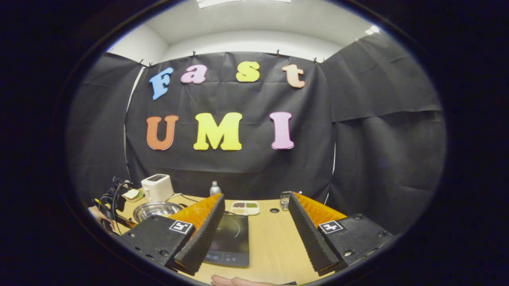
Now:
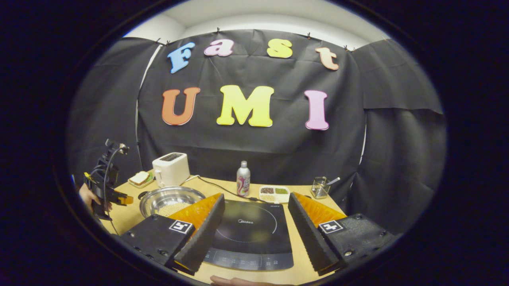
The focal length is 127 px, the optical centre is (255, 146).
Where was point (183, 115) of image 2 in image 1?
[165, 141]
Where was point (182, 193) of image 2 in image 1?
[166, 206]
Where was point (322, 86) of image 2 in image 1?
[288, 105]
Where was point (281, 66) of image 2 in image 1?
[249, 91]
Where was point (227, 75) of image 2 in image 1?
[201, 103]
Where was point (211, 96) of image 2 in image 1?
[188, 124]
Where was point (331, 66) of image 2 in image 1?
[297, 84]
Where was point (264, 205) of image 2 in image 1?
[234, 216]
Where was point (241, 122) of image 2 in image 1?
[214, 147]
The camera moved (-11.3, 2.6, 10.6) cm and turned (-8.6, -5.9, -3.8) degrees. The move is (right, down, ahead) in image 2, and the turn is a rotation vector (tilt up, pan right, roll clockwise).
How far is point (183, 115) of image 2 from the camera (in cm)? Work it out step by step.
In image 1: (165, 141)
Lens distortion: too large to triangulate
Depth by eye ≈ 76.7 cm
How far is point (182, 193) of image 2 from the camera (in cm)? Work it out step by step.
In image 1: (166, 206)
Lens distortion: too large to triangulate
Depth by eye ≈ 46.6 cm
